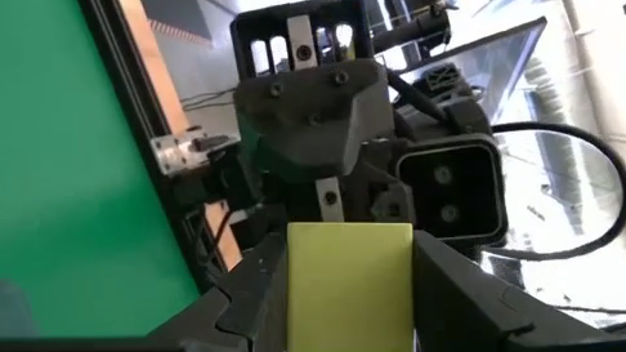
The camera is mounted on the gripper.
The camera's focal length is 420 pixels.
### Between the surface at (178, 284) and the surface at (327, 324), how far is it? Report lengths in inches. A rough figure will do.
Roughly 18 in.

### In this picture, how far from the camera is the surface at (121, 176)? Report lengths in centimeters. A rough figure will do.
Roughly 48 cm.

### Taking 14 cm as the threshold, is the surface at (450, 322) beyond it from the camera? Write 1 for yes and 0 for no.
0

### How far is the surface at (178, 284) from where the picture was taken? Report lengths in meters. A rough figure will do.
Roughly 0.52 m.

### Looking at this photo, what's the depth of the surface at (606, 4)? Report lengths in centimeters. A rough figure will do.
Roughly 327 cm.

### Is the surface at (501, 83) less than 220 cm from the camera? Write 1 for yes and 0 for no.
1

